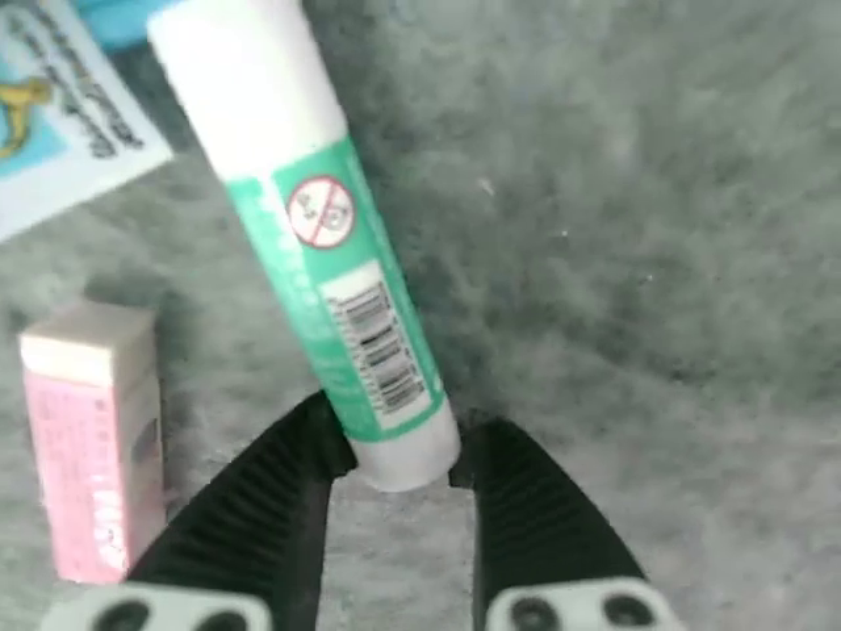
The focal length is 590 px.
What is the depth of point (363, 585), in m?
0.143
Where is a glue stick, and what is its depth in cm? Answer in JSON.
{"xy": [327, 237], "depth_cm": 8.8}
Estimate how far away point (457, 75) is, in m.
0.092
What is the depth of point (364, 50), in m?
0.090
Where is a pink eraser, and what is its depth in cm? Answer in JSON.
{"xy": [92, 447], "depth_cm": 10.5}
